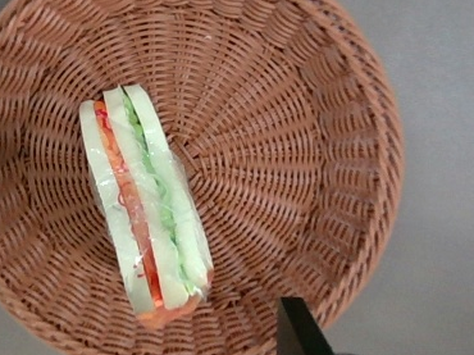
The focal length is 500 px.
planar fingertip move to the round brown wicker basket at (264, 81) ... Right by 7.6cm / up by 6.5cm
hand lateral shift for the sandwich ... Right by 0.2cm
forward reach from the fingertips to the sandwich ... 11.5cm
